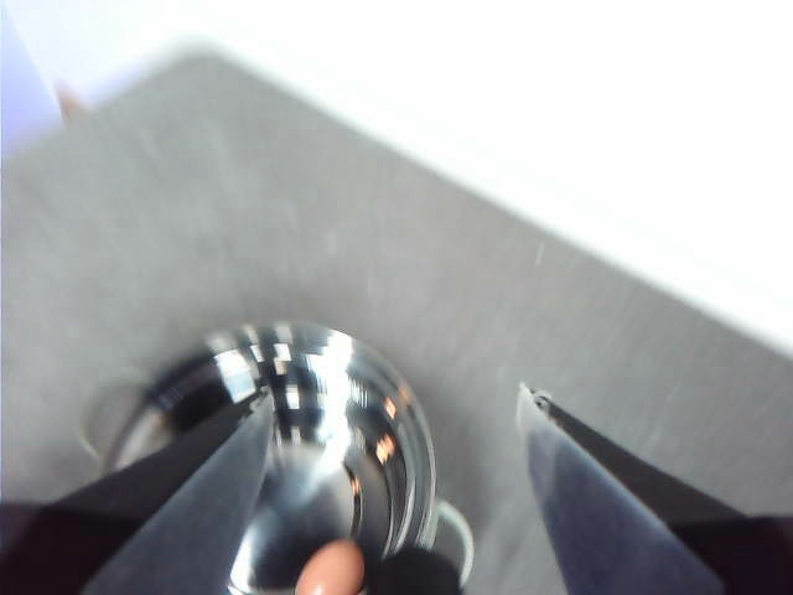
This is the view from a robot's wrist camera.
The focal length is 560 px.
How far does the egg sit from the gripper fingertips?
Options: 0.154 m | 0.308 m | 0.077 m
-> 0.308 m
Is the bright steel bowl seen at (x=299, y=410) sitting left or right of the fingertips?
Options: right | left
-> left
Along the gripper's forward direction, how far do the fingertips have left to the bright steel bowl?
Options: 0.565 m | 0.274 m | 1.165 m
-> 0.274 m
